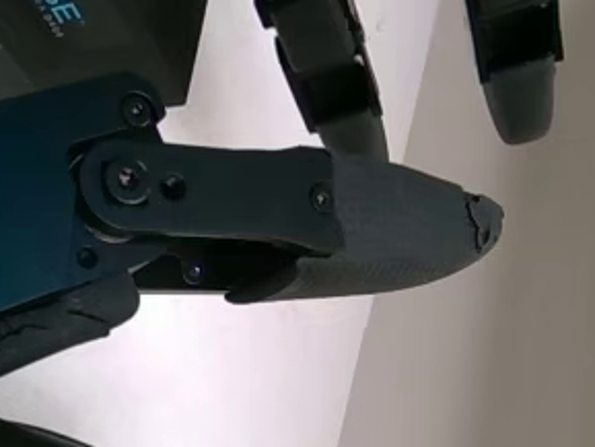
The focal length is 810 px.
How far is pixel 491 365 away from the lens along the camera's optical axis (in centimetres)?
70.7

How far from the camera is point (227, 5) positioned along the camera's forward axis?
15.58 inches

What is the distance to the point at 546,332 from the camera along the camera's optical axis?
2.347 ft

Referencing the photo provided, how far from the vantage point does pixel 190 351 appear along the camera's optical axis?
38.0 cm

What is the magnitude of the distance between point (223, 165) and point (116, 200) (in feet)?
0.050

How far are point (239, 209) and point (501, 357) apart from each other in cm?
64.9

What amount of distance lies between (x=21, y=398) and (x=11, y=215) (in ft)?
0.633

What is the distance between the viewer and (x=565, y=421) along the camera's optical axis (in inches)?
26.79

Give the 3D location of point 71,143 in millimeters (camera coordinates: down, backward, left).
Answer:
(-9, -88, 25)

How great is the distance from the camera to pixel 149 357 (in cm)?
33.9

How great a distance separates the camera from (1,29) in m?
0.202

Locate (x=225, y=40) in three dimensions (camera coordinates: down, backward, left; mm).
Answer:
(-88, -397, 35)

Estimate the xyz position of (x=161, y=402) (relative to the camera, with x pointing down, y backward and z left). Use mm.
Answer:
(80, -355, 61)

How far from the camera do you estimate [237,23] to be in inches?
16.27

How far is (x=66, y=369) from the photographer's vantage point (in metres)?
0.277

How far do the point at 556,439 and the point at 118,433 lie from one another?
0.460 meters
